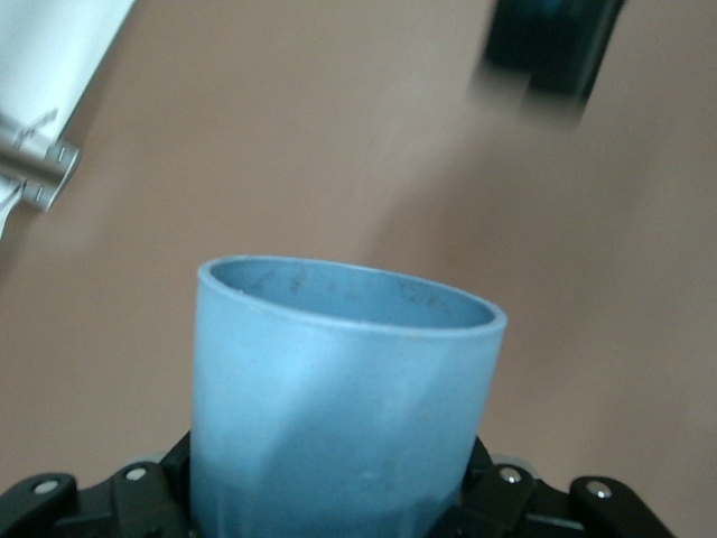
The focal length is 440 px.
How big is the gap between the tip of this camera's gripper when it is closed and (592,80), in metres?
0.204

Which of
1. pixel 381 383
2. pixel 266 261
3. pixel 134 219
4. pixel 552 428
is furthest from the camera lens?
pixel 134 219

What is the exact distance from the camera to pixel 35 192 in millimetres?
526

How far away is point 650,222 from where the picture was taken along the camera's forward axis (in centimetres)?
51.2

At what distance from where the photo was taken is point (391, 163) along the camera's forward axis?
1.748 feet

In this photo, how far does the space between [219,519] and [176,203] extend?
504mm

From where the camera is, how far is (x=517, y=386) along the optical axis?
0.511m

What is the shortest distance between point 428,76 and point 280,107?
188 millimetres

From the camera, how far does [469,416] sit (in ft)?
0.371

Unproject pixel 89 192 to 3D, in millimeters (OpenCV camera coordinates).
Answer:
(-349, -104, 551)

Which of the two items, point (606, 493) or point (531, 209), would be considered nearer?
point (606, 493)

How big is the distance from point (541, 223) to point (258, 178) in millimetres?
350

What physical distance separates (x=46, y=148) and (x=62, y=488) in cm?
55.2

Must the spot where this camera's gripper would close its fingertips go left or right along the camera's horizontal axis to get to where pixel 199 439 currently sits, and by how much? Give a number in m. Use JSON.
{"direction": "left", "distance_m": 0.030}

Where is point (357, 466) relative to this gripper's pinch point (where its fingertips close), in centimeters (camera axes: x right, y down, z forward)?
(0.9, -1.8, -6.5)

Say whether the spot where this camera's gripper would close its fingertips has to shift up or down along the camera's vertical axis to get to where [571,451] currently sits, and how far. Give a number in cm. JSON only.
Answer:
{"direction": "down", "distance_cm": 14.5}

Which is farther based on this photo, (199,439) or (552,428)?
(552,428)

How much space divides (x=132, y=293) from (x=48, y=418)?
189 mm

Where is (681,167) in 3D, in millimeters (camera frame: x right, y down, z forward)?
(382, -127, 514)

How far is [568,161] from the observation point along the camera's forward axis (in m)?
0.521

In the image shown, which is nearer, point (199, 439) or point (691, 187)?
point (199, 439)

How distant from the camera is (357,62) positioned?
542 millimetres

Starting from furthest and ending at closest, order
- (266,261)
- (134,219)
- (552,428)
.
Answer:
1. (134,219)
2. (552,428)
3. (266,261)

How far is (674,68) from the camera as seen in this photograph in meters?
0.519

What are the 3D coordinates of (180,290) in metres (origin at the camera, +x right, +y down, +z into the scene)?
(-0.225, 0.021, 0.538)

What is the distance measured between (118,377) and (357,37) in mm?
521

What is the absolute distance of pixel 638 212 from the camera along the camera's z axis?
51.4cm
